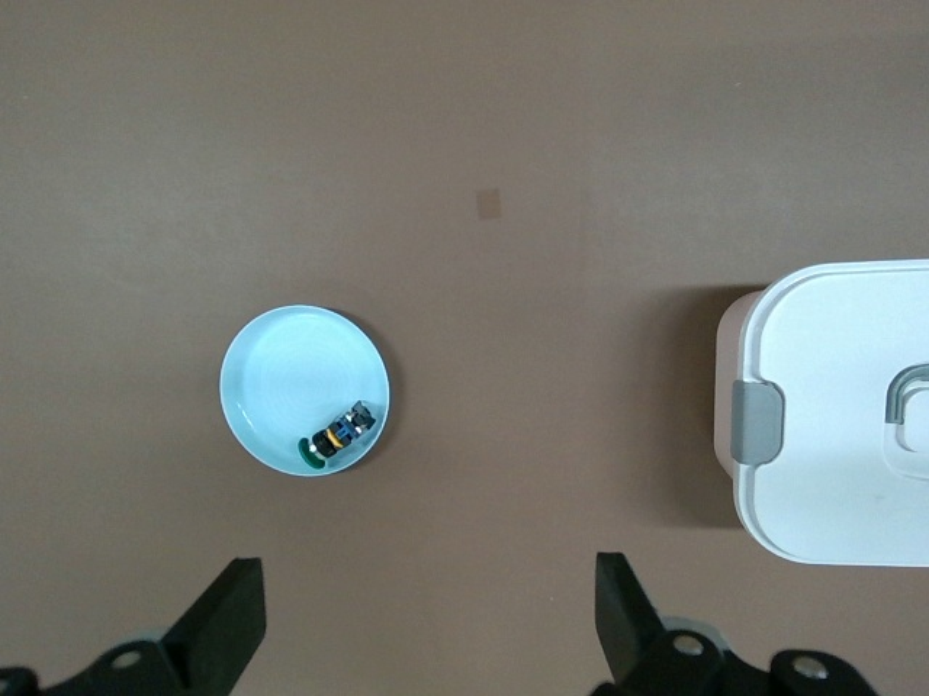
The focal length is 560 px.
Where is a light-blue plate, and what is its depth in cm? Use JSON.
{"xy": [301, 363], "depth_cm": 60.8}
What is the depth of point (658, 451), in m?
0.591
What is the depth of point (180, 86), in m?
0.583
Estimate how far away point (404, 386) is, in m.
0.604
